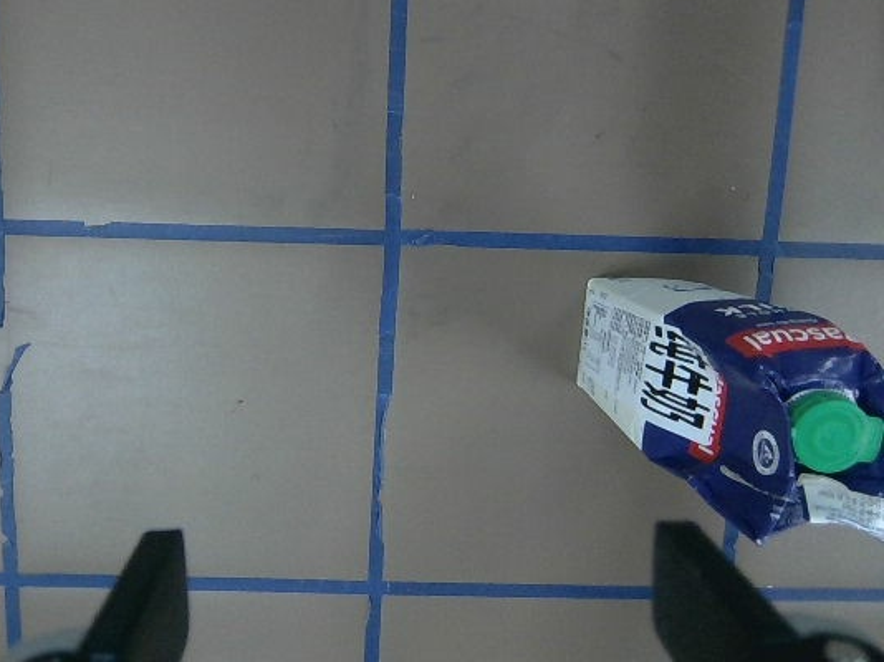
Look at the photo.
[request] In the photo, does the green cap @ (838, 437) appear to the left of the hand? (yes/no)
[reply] no
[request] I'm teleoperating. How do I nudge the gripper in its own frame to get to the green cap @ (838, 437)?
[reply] 17.8 centimeters right; 2.3 centimeters down; 14.0 centimeters forward
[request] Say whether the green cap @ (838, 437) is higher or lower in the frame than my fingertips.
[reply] higher
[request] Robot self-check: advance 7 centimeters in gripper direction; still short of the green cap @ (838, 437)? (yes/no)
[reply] yes
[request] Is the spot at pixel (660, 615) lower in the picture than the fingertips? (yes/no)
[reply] yes
